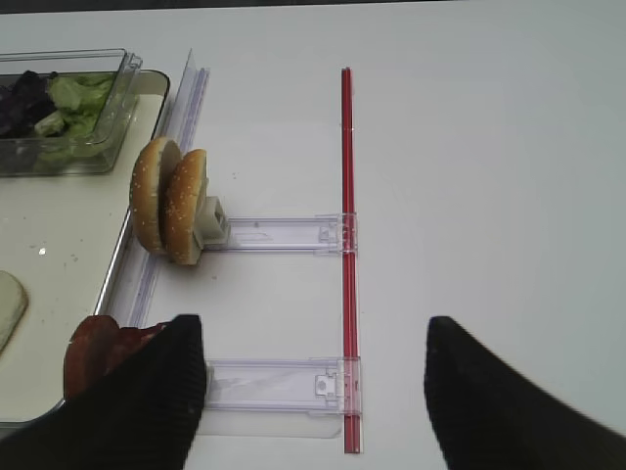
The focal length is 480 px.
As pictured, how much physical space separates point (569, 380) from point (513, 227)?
12.9 cm

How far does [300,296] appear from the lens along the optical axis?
1.230 ft

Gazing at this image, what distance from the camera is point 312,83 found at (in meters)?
0.532

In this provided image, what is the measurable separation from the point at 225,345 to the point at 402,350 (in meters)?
0.130

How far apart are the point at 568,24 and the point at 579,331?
40.3 centimetres

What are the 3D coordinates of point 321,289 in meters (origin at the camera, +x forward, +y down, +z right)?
(0.378, 0.055, 0.004)

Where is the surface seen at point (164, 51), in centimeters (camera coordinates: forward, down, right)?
(57.9, -20.3, -18.2)

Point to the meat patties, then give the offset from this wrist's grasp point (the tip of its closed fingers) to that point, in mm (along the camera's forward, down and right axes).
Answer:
(97,352), offset (174, 47, -133)

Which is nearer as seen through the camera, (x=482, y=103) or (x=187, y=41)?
(x=482, y=103)

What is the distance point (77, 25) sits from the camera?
619 millimetres

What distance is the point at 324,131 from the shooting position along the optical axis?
0.485 metres

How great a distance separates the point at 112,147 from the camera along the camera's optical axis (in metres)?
0.464

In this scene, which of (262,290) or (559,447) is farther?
(262,290)

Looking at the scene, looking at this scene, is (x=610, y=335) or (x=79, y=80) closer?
(x=610, y=335)

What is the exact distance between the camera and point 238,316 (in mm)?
367

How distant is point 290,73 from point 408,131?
158 millimetres

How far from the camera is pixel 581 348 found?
13.45 inches

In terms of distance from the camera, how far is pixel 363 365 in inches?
13.41
